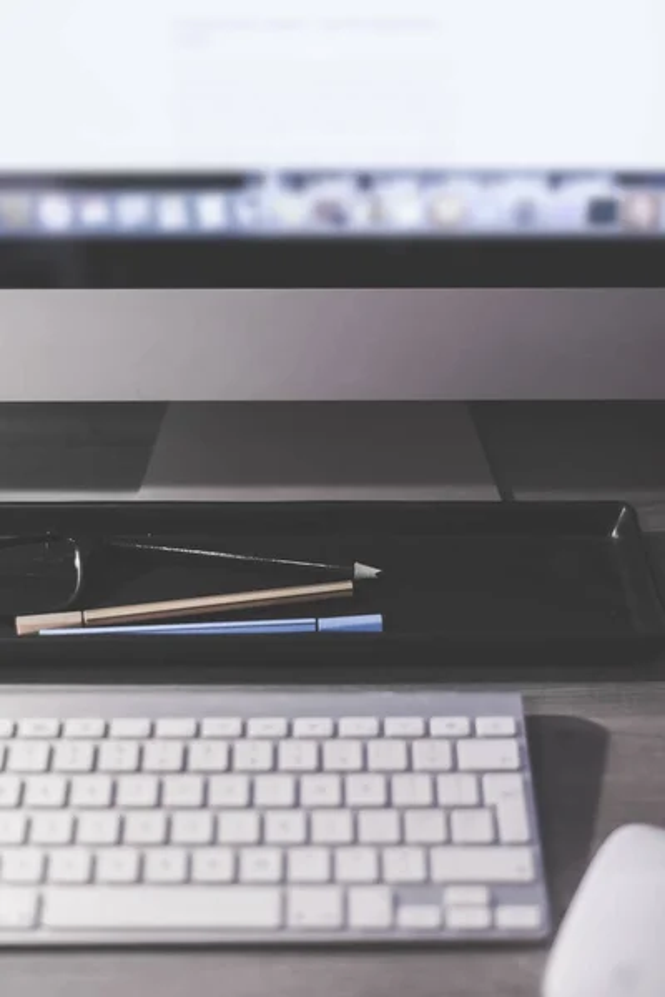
Which is at less depth: the spacebar key at x=162, y=909 or the blue pen?
The spacebar key
Which is at less depth: pixel x=72, y=190 or the monitor stand?
Pixel x=72, y=190
Please give distance of the monitor stand at x=318, y=452 from the spacebar key at x=162, y=909. In inches, please. No need to be exact.
12 inches
Report the depth value at pixel x=7, y=22. In inches, please. No need to be exact.
30 inches
Quick one: depth of pixel x=632, y=849 (inches)? No need to be exact.
28 inches
How far off is pixel x=143, y=42 from whoever took this picture (inches)? No need to be exact.
30 inches
If you measured straight from the blue pen at x=236, y=627 to pixel x=72, y=190 with a ruler, what would you get (inches)? No need to be exact.
8 inches
